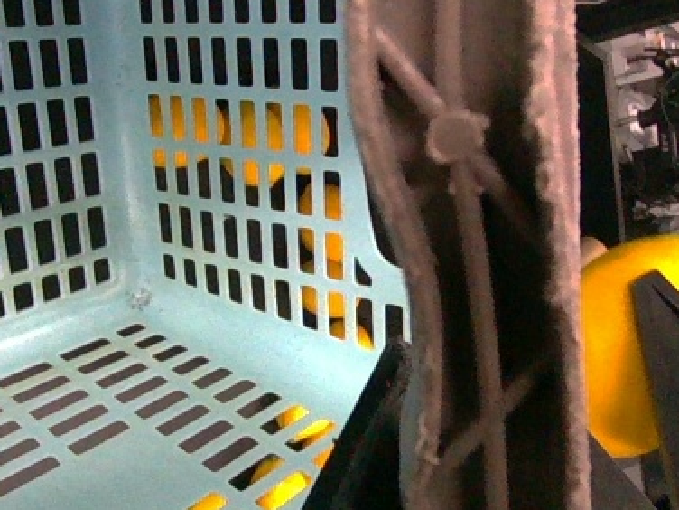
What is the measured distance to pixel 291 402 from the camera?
0.312 meters

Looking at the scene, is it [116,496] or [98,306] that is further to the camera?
[98,306]

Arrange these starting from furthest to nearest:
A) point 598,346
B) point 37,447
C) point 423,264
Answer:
point 37,447 > point 598,346 > point 423,264

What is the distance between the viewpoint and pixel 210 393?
0.318 metres

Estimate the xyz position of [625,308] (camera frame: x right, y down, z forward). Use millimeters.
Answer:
(85, 16, 211)

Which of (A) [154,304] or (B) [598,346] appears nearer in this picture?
(B) [598,346]

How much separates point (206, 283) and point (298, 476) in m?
0.118

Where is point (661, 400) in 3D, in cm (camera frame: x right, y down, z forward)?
(9.1, 4.1, 20.0)

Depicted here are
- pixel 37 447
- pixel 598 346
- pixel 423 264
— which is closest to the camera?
pixel 423 264

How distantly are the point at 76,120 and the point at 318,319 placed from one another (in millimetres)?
144

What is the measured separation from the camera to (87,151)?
0.341 m

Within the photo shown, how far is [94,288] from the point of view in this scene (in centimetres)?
36.1

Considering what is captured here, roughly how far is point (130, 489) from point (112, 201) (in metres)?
0.145

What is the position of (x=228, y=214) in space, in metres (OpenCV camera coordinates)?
(-0.050, -0.019, 0.333)

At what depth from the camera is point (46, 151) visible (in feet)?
1.073

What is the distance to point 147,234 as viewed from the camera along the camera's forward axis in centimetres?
36.4

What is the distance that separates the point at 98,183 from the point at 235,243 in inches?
2.91

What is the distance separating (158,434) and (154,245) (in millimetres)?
106

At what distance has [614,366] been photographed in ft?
0.691

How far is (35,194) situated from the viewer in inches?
12.91

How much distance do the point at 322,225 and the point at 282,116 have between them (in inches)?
1.88

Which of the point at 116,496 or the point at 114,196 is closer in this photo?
the point at 116,496

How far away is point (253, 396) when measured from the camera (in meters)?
0.315
